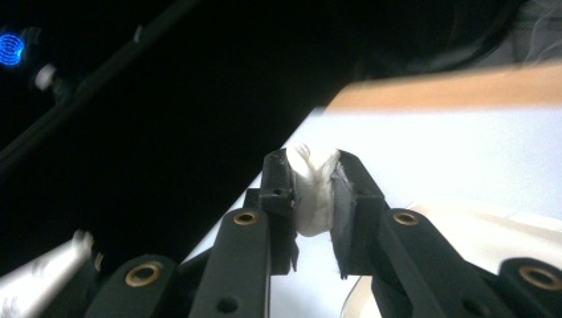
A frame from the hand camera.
Of point <463, 199> and point <271, 15>, the one sitting further away is point <271, 15>.
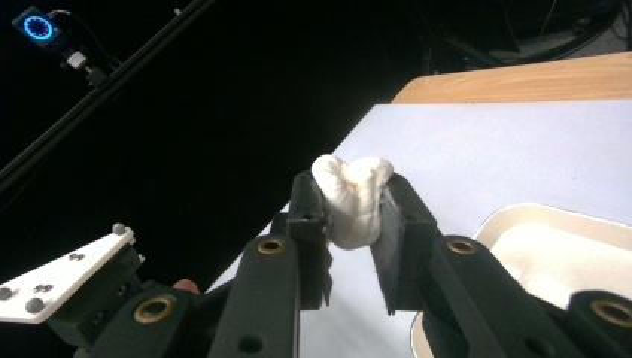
Of point <498, 133> and point <297, 106>, the one sitting further away is point <297, 106>.
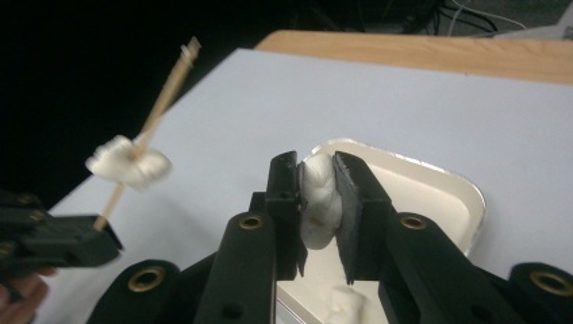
Of point <333, 226> and point <111, 37>, the one sitting further away is point <111, 37>.
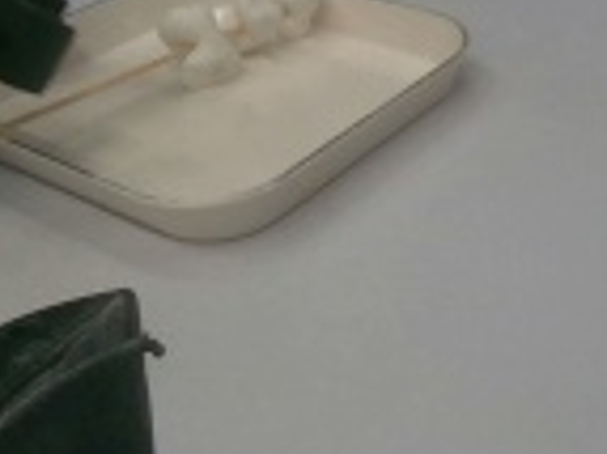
Of point <401, 19> and point <163, 273>, the one sitting further away is point <401, 19>.
